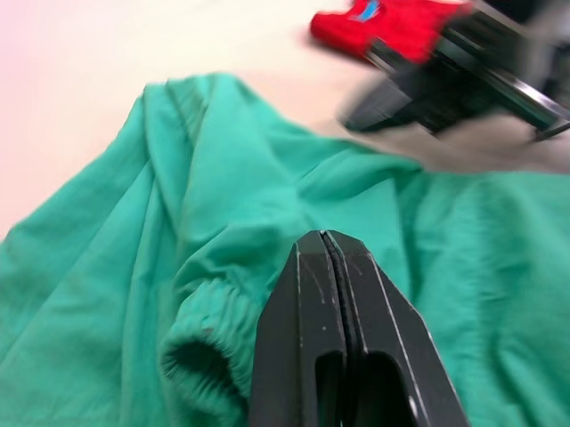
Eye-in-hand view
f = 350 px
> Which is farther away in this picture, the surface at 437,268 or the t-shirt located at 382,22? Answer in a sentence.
Of the surface at 437,268 and the t-shirt located at 382,22, the camera is farther from the t-shirt located at 382,22.
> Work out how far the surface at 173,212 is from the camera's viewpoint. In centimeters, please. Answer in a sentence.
The distance between the lens and the surface at 173,212 is 13.2 centimeters.
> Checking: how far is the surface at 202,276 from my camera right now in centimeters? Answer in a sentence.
The surface at 202,276 has a depth from the camera of 9.4 centimeters.
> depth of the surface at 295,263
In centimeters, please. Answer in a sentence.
The surface at 295,263 is at a depth of 7.1 centimeters.
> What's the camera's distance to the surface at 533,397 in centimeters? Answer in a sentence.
From where the picture was taken, the surface at 533,397 is about 10.1 centimeters away.
